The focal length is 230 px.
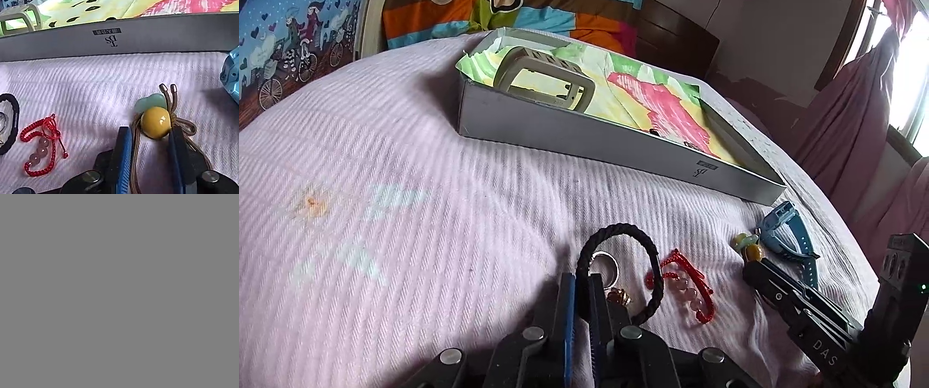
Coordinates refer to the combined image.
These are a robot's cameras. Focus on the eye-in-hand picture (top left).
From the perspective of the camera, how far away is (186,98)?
138 mm

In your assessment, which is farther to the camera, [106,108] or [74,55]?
[74,55]

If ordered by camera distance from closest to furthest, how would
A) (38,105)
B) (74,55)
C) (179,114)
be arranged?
1. (179,114)
2. (38,105)
3. (74,55)

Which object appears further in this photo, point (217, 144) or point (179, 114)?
point (179, 114)

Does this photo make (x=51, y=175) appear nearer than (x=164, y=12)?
Yes

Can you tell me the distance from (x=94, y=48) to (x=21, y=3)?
1116 mm

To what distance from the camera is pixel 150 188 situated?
0.335ft

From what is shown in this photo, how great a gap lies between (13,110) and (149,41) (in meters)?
0.129

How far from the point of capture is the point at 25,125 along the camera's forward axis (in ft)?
0.562

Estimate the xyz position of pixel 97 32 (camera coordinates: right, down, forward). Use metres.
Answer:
(-0.019, -0.052, 0.176)

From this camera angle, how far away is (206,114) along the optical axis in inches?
4.93

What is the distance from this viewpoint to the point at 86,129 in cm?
14.6

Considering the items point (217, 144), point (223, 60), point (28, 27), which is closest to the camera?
point (217, 144)

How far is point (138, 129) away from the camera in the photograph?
128 mm

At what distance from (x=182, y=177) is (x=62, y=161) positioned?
0.085 m

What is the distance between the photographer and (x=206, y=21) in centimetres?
14.4

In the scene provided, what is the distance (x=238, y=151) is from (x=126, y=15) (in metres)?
0.211

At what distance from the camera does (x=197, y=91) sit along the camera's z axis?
0.459 feet

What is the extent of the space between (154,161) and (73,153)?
5.5 centimetres

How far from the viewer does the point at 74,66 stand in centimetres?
19.2

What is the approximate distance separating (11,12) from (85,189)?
0.718ft

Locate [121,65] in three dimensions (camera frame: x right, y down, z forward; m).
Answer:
(0.002, -0.024, 0.174)

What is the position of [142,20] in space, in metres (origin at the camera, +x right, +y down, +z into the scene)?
(0.016, -0.056, 0.157)
